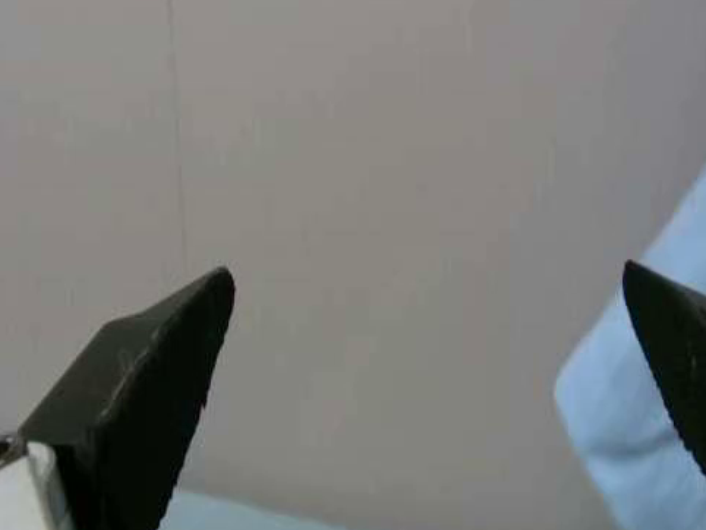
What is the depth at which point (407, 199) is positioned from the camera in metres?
0.563

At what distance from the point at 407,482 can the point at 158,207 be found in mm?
429

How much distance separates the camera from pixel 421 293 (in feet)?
1.907

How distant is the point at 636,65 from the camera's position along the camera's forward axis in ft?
1.496

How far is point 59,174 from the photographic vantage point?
0.688 meters

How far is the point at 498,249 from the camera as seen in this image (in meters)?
0.541

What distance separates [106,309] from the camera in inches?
28.19

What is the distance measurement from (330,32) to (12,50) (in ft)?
1.452

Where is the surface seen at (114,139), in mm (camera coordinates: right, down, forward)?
(-306, -121, 647)

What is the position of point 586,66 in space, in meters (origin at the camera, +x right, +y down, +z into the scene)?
(0.237, -0.151, 0.473)

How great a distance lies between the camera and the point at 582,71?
0.475 meters

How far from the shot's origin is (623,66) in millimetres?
460

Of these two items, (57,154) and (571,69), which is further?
(57,154)

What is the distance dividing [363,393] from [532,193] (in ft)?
0.950

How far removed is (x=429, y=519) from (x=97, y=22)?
0.642 meters

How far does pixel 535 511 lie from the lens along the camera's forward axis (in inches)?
22.89

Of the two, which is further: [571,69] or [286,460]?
[286,460]

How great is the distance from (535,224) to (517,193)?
0.032 m

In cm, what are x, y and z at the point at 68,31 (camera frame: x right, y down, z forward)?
(-36.0, -22.2, 64.2)

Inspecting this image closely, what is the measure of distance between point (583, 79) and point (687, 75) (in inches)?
3.76
